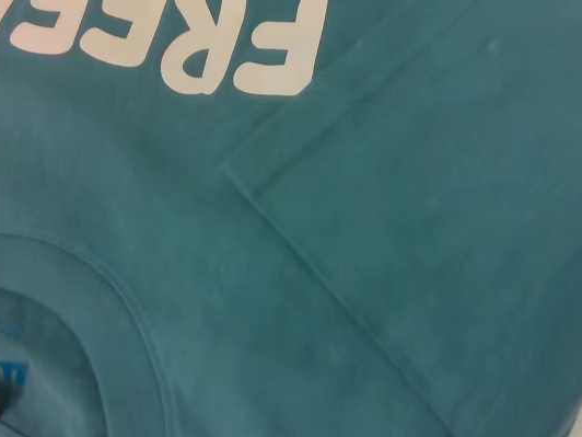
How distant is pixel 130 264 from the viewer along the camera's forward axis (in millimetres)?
278

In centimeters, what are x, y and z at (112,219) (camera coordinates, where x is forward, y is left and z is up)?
(28.7, 7.7, -0.1)

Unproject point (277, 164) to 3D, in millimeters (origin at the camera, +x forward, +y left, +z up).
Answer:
(269, 6, 22)

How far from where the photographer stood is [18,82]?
0.320m

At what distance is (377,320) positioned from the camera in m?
0.241

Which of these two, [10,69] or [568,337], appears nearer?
[568,337]

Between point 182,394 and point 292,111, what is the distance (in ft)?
0.398

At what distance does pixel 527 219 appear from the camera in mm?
236

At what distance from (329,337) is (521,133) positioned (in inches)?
4.09

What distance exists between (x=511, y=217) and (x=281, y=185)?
0.089m

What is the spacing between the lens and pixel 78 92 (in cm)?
30.8

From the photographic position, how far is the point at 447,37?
263 mm

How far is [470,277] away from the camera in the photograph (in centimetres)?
23.6

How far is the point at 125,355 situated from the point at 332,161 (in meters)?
0.113

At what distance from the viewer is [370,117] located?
0.867 ft

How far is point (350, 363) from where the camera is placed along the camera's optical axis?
0.240m

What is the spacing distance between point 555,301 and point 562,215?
31mm

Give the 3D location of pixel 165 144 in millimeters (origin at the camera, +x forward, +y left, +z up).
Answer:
(288, 54, 32)

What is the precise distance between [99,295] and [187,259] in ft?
0.139
